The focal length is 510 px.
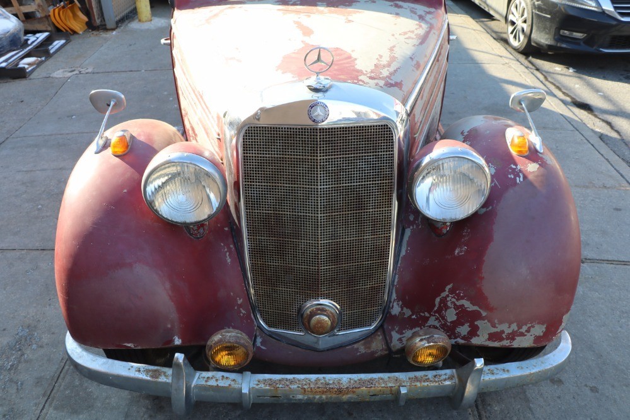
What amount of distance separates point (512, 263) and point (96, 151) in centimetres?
183

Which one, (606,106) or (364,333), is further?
(606,106)

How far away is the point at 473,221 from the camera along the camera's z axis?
205 centimetres

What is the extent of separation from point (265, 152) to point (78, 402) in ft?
5.13

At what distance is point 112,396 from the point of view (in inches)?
96.5

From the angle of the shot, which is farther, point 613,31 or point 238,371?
point 613,31

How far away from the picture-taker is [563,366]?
6.72 feet

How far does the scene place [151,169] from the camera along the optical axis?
184 centimetres

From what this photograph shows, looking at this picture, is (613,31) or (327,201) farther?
(613,31)

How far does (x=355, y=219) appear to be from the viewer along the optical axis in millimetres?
2037

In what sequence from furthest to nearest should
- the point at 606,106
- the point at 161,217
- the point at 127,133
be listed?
1. the point at 606,106
2. the point at 127,133
3. the point at 161,217

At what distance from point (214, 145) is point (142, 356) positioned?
1001 millimetres

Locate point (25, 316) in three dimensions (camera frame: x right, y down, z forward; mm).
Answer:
(-1677, 619, 2926)

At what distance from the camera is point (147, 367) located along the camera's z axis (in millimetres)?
1934

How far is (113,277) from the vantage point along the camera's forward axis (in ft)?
6.37

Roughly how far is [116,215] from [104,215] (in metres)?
0.05

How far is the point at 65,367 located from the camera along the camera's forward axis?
2.62 meters

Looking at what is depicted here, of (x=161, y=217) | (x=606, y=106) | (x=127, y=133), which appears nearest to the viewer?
(x=161, y=217)

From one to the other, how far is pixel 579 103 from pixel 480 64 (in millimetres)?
1441

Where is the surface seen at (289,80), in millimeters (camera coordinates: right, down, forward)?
(-109, -545, 2123)

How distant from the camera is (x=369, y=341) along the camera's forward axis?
7.08 ft

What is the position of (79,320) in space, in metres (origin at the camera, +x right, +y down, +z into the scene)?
(-0.92, 0.43, 1.98)

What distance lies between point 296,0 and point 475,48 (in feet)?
15.7
